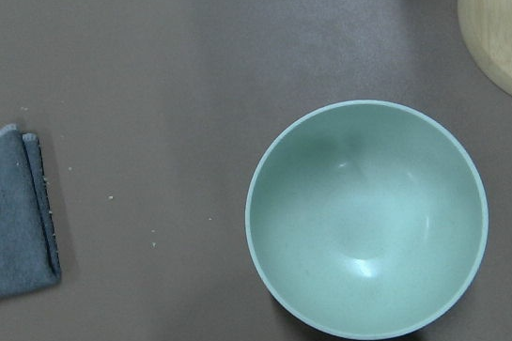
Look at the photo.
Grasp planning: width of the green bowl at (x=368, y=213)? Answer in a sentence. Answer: The green bowl at (x=368, y=213) is roughly 13.4 cm across.
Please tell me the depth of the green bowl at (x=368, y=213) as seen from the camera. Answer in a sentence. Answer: Along the camera's viewing axis, the green bowl at (x=368, y=213) is 29.5 cm out.
